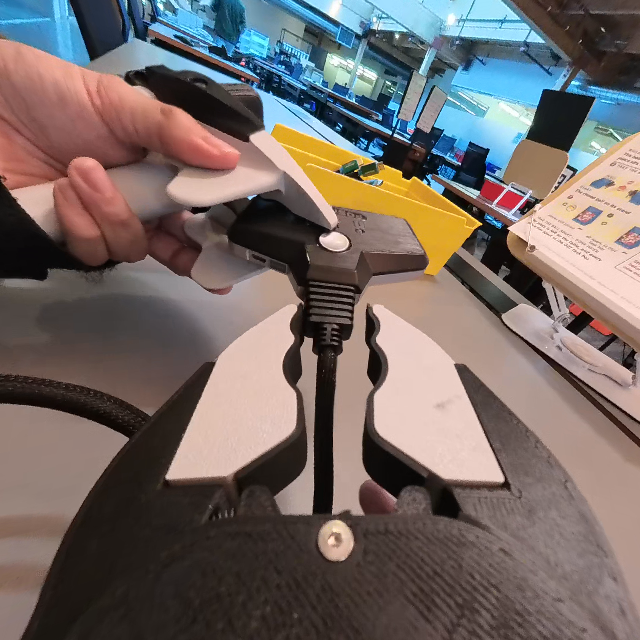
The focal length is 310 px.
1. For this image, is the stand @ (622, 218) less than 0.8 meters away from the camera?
yes
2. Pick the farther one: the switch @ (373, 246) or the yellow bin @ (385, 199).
the yellow bin
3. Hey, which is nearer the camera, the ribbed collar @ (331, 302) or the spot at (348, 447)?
the ribbed collar @ (331, 302)
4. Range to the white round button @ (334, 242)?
0.146 meters
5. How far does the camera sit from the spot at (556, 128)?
1.528 meters
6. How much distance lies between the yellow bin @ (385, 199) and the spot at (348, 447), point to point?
0.299 meters
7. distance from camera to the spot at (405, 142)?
3.125 meters
